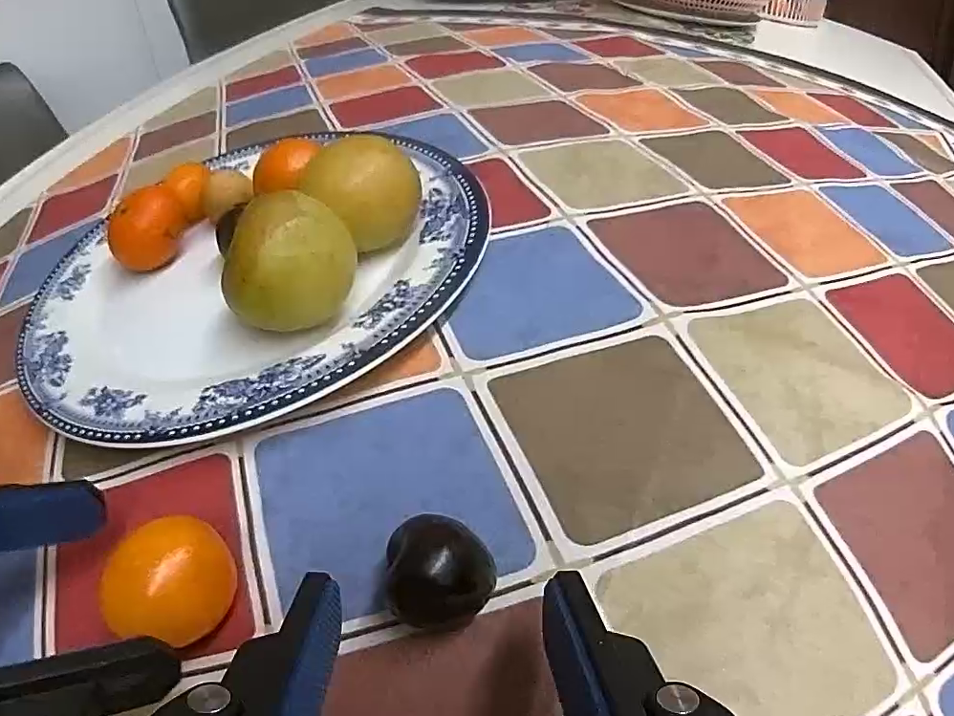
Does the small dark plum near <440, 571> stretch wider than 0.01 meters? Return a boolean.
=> True
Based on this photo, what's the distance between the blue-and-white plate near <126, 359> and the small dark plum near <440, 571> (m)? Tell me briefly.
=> About 0.161 meters, straight-line.
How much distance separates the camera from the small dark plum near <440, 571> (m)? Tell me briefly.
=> Roughly 0.124 meters.
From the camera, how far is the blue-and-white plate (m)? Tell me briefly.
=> I'd estimate 0.208 meters.
